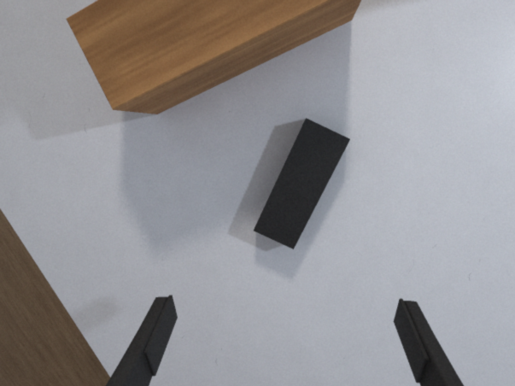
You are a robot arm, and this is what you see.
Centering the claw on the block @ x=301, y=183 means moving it 1.4 cm to the right and 0.2 cm up.
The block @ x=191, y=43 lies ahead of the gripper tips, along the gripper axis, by 11.9 cm.
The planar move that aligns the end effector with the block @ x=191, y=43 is 6.3 cm to the left and 11.0 cm up.
